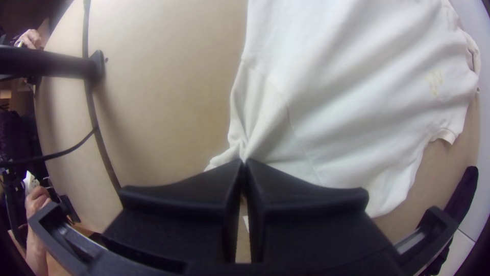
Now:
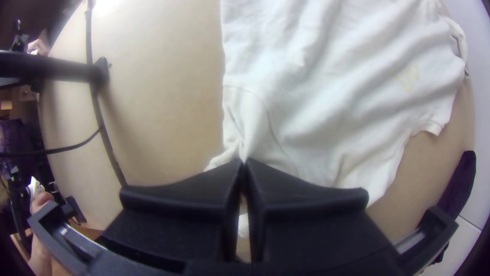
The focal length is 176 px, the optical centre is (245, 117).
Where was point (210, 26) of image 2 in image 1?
[218, 20]
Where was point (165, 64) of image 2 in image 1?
[166, 61]
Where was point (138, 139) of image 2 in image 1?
[134, 142]
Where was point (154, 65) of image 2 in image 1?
[153, 61]
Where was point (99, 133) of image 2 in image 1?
[93, 134]
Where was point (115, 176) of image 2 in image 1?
[109, 178]
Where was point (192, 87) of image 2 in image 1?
[195, 87]
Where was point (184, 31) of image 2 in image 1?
[189, 24]
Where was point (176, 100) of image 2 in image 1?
[177, 102]
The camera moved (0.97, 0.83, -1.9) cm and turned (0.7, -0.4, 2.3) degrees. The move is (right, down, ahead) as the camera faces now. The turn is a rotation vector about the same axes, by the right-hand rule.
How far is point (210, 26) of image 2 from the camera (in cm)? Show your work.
In image 1: (218, 20)
Lens distortion: too large to triangulate
Depth by eye ≈ 17.5 cm
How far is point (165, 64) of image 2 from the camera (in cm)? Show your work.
In image 1: (166, 61)
Lens distortion: too large to triangulate
Depth by eye ≈ 18.3 cm
